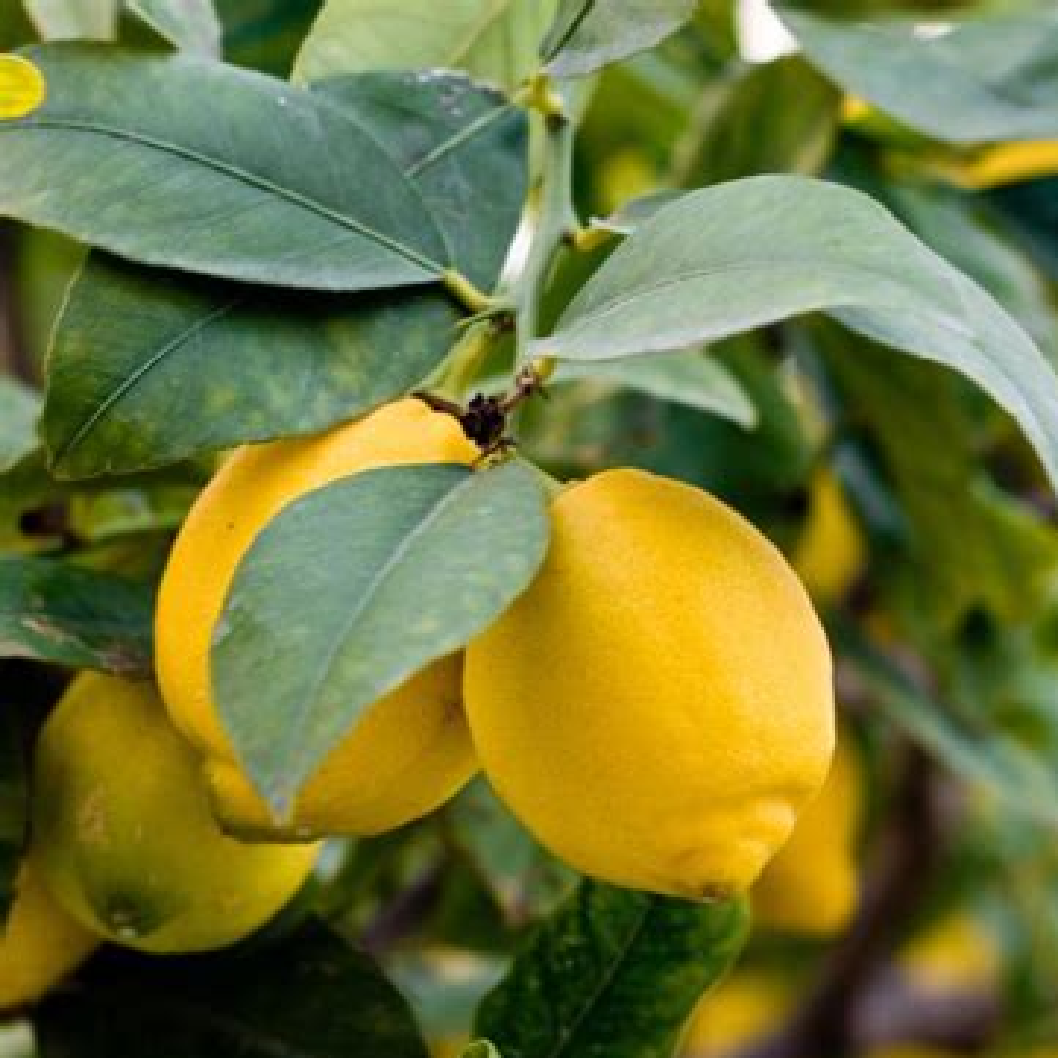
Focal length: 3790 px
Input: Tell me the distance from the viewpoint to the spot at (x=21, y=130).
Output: The camera is 675 mm from the spot at (x=21, y=130).
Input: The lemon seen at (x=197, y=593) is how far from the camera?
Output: About 642 mm.
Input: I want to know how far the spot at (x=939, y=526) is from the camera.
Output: Estimated at 931 mm.
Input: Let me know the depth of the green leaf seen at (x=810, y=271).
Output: About 613 mm from the camera.
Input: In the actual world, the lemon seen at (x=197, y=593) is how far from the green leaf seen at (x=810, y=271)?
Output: That's roughly 119 mm.
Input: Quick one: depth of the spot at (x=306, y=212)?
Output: 682 mm.
